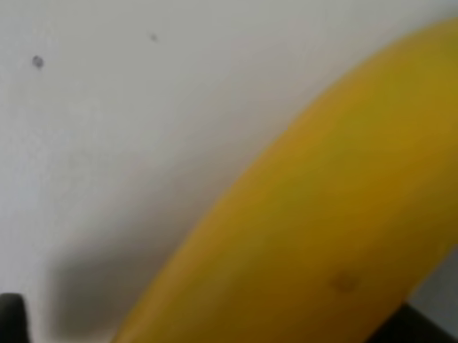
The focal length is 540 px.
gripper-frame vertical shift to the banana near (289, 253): 2 cm up
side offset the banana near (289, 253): 2 cm to the right
